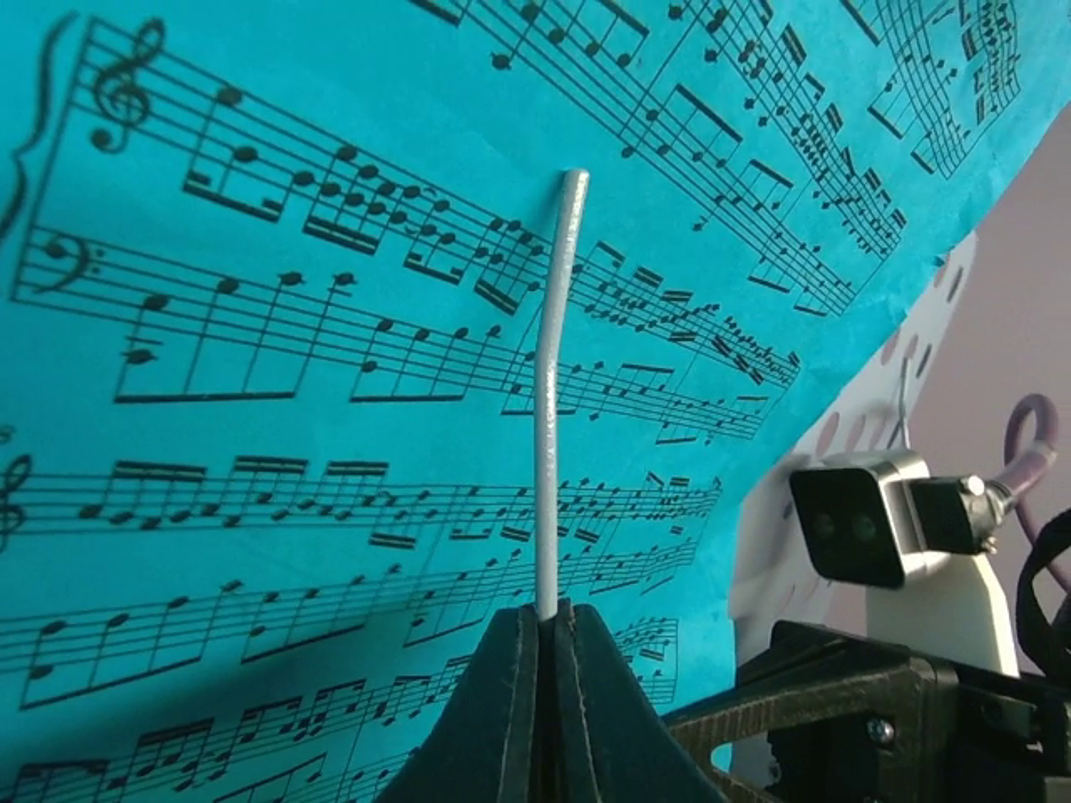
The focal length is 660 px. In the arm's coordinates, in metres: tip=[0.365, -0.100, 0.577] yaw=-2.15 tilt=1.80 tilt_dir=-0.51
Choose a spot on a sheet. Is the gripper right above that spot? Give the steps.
Sheet: pixel (276, 209)
Spot straight below the gripper: (546, 646)
Error right in the picture ≈ -0.041 m
Error up in the picture ≈ -0.019 m, ignoring height (the point only appears above the landing spot because of the viewpoint)
Picture right, in the arm's axes = (cos(yaw), sin(yaw)) = (cos(-2.15), sin(-2.15)) = (-0.547, -0.837)
Picture up, in the arm's axes = (-sin(yaw), cos(yaw)) = (0.837, -0.547)
Move = error right × picture right + error up × picture up = -0.041 × (-0.547, -0.837) + (-0.019) × (0.837, -0.547) = (0.007, 0.045) m
Target = tip + move = (0.365, -0.100) + (0.007, 0.045) = (0.372, -0.055) m
Length of the move = √(0.007² + 0.045²) = 0.046 m
Lined up (within 0.02 m)? 0.046 ≥ 0.02, so no
